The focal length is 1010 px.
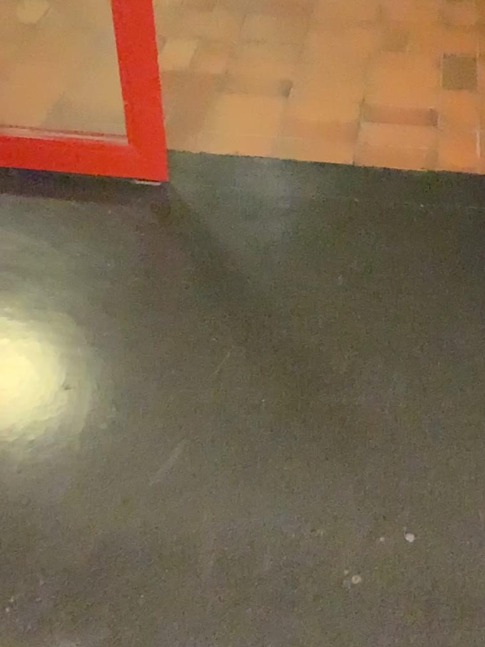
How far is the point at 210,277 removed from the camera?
7.14ft

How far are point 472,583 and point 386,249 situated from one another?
86 centimetres

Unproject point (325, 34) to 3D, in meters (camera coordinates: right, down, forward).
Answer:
(0.25, -0.87, 3.01)

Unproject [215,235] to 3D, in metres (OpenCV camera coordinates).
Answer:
(-0.06, -0.20, 2.29)

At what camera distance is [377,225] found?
2.30 metres

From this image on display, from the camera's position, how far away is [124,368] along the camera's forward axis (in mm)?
1981

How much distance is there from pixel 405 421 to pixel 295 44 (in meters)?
1.51

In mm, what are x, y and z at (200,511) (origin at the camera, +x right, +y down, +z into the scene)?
(-69, 316, 1720)

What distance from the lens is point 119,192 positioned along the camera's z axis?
2.43m

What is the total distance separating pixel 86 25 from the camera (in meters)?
3.09

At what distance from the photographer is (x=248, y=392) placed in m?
1.92

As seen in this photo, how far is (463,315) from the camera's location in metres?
2.06

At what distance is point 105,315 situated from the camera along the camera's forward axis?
210 cm

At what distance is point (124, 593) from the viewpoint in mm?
1599
